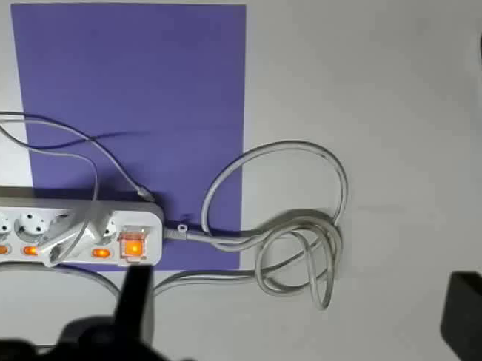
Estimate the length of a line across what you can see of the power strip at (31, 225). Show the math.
Physical size ~ 7.9 cm
Edge pixels: (29, 260), (33, 196)
Apparent size = sqrt((33 - 29)**2 + (260 - 196)**2) = 64 px
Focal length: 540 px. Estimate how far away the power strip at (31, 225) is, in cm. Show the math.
Distance from the camera = focal length * physical size / apparent size = 540 * 7.9 / 64 = 66.7 cm
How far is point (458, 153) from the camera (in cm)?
66.7
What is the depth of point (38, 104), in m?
0.632
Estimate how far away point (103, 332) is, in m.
0.116
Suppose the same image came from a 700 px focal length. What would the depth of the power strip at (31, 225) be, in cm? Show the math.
Distance from the camera = focal length * physical size / apparent size = 700 * 7.9 / 64 = 86.4 cm
